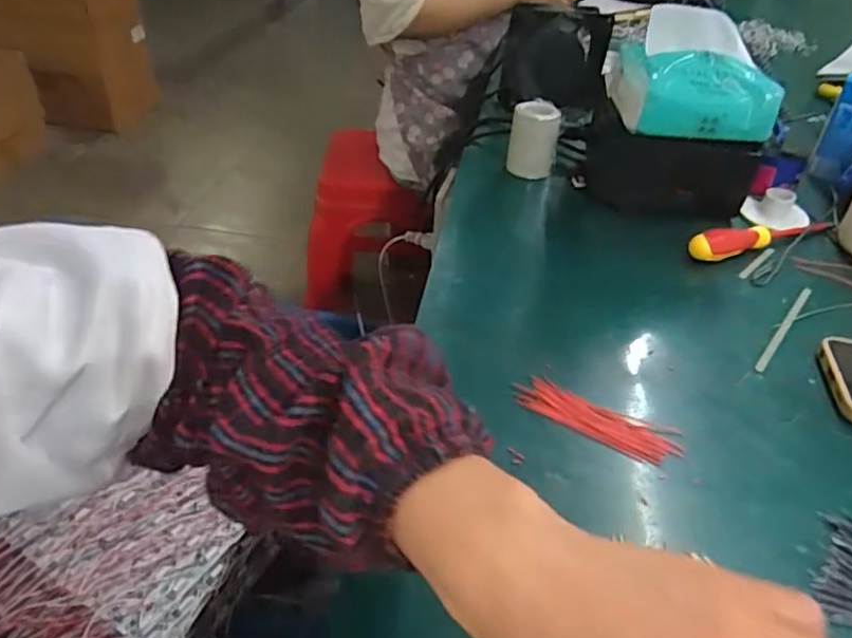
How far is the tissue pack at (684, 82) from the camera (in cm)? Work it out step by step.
Edges: (606, 87), (783, 88)
Physical size across the view ≈ 14.7 cm
Size in the image = √((783 - 606)² + (88 - 87)²) = 177 px
Focal length ≈ 640 px
Distance from the camera = focal length · physical size / size in the image = 640 · 14.7 / 177 = 53.2 cm
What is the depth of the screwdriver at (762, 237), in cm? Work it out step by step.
Edges: (695, 261), (831, 222)
Physical size across the view ≈ 12.6 cm
Size in the image = √((831 - 695)² + (261 - 222)²) = 141 px
Distance from the camera = focal length · physical size / size in the image = 640 · 12.6 / 141 = 57.2 cm
